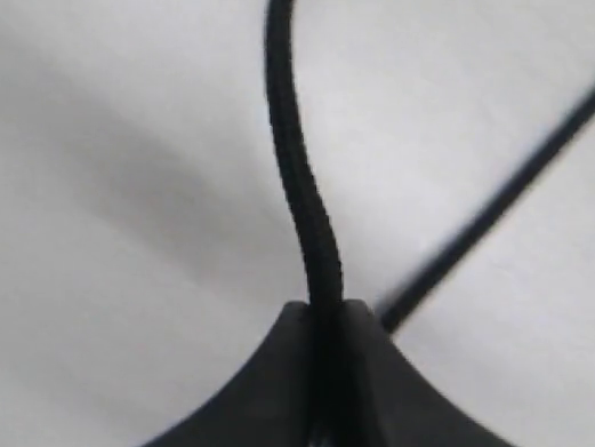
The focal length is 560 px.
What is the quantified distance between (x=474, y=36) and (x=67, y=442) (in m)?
0.187

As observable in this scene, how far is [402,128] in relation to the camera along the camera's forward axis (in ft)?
0.601

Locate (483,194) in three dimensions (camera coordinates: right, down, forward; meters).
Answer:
(0.064, -0.010, 0.193)

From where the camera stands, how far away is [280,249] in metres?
0.186

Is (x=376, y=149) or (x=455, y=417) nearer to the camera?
(x=455, y=417)

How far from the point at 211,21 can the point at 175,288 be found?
84mm

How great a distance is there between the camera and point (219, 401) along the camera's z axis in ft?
0.255

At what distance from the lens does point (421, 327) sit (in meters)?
0.201

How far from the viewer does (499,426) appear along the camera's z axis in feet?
0.706

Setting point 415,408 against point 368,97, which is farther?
point 368,97

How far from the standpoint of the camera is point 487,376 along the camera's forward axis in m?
0.210

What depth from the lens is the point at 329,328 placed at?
0.114 m

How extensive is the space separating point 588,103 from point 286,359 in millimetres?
155

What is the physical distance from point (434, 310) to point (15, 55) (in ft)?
0.510

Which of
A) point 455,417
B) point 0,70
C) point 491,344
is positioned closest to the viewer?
point 455,417

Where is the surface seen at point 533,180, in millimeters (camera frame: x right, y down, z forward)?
(82, -15, 194)

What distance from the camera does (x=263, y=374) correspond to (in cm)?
8.6

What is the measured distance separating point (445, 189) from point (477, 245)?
24 mm

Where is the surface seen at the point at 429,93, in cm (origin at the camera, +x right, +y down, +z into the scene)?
(4.3, -4.2, 18.2)

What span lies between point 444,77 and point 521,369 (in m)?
0.112

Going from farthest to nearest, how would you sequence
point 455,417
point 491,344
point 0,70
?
1. point 491,344
2. point 0,70
3. point 455,417

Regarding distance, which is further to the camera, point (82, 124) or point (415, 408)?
point (82, 124)

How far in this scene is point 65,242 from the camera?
176mm
